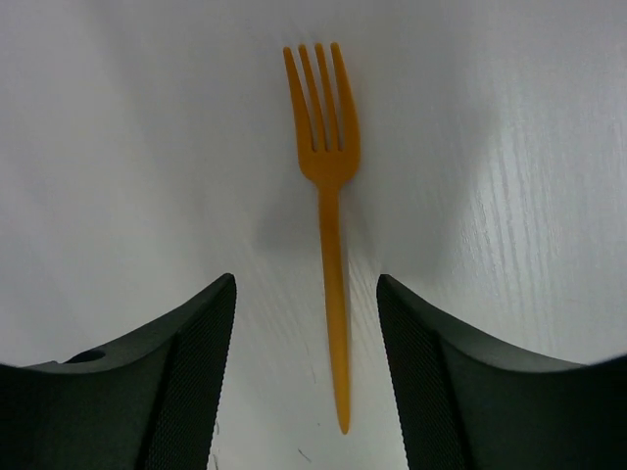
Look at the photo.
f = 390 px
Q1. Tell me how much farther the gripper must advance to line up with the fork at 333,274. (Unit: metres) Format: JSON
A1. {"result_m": 0.006}

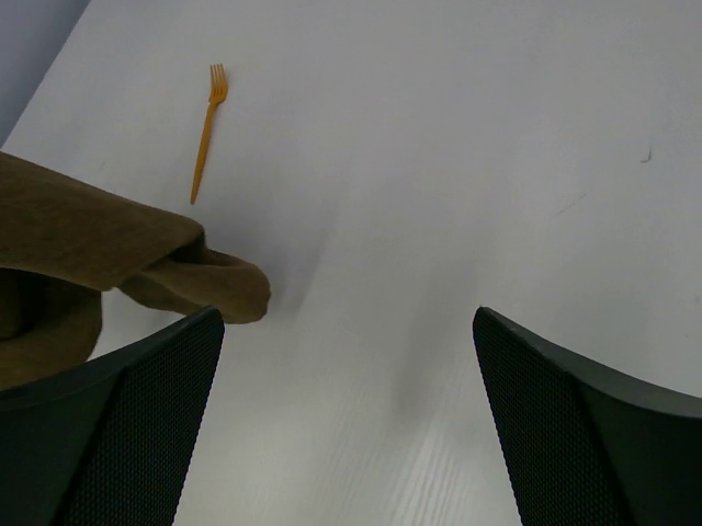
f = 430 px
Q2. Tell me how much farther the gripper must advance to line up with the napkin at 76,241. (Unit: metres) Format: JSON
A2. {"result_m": 0.066}

